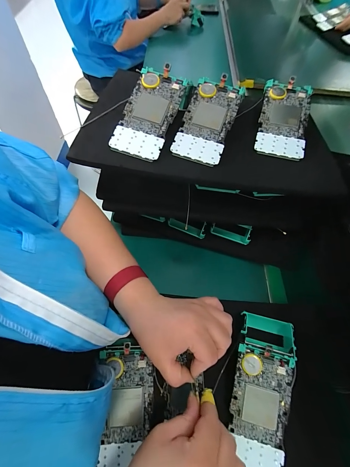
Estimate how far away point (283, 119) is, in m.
0.323
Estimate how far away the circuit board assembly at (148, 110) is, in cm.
29.8
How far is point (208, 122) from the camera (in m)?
0.303
